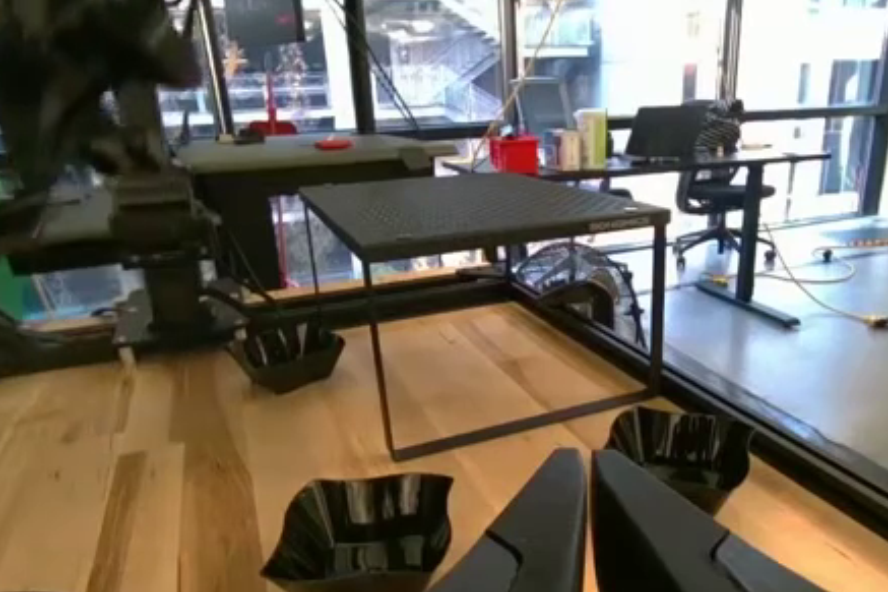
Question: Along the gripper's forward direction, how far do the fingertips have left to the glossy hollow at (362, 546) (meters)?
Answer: ~0.204m

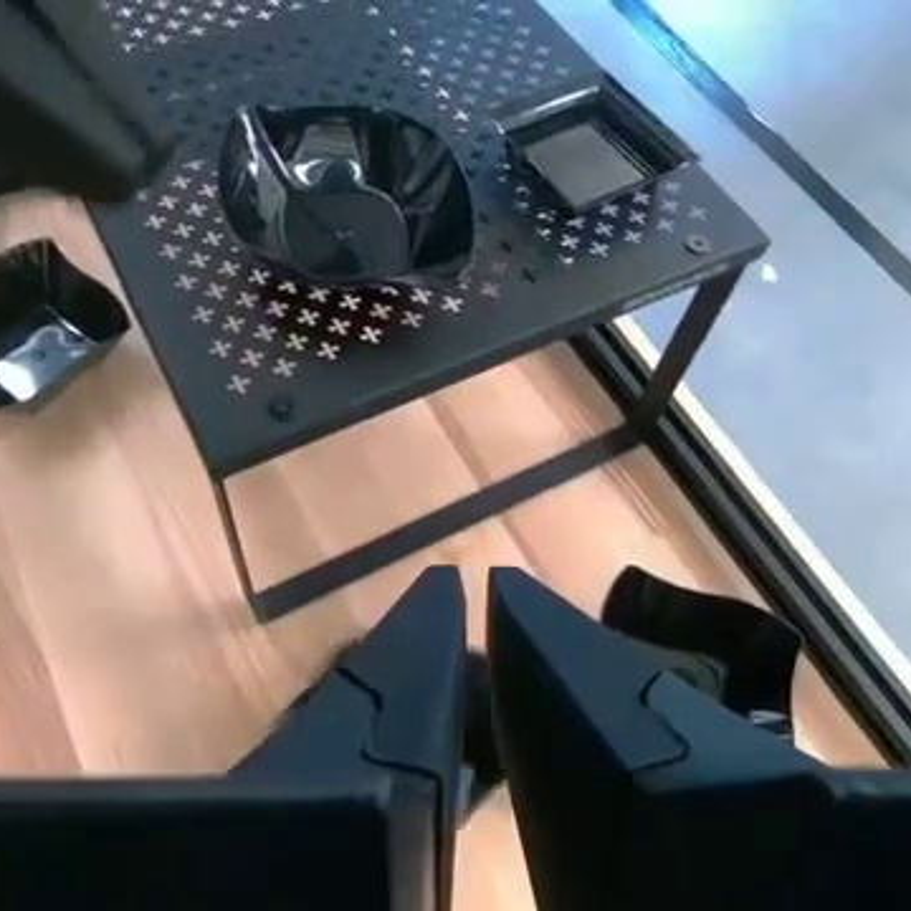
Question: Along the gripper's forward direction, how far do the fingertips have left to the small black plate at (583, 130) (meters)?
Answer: ~0.259m

